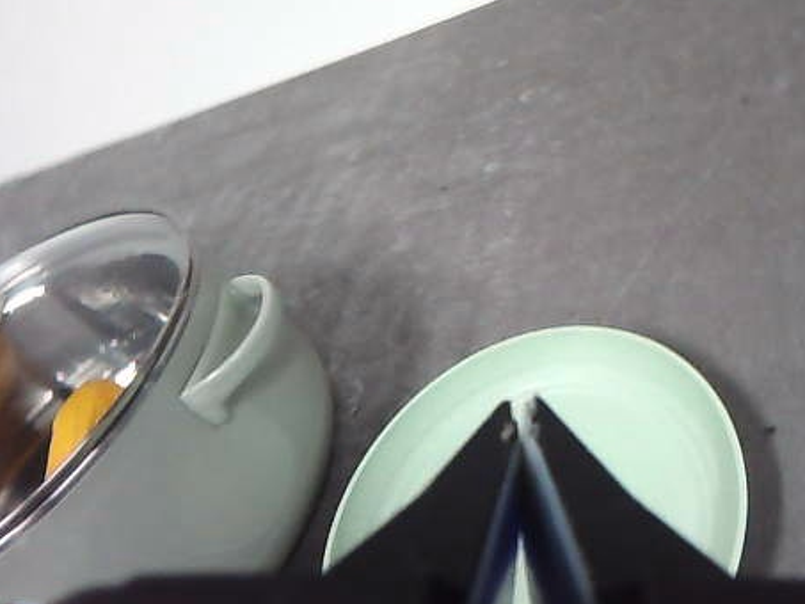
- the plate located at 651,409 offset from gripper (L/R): Right 6.0 cm
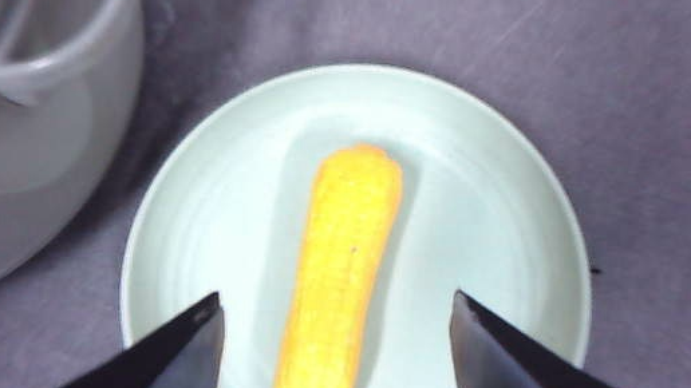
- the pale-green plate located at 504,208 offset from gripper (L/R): Right 7.7 cm
